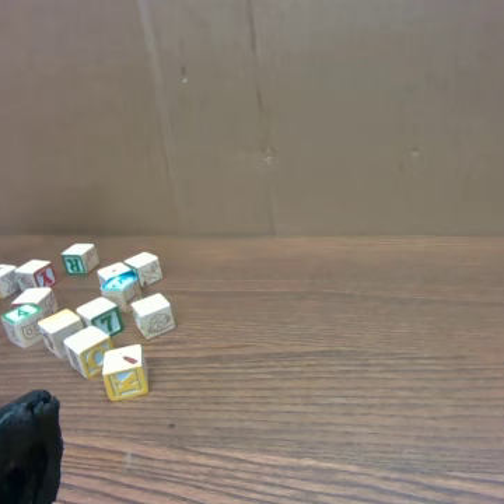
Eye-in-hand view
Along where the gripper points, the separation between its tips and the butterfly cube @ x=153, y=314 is 30.2 centimeters.
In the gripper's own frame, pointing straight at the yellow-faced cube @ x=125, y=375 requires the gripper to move down.
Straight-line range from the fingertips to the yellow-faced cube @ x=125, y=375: 31.0 centimeters.
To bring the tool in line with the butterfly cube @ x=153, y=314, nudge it left.
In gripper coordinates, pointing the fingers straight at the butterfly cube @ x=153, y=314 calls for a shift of 14.1 centimeters left and 16.8 centimeters down.
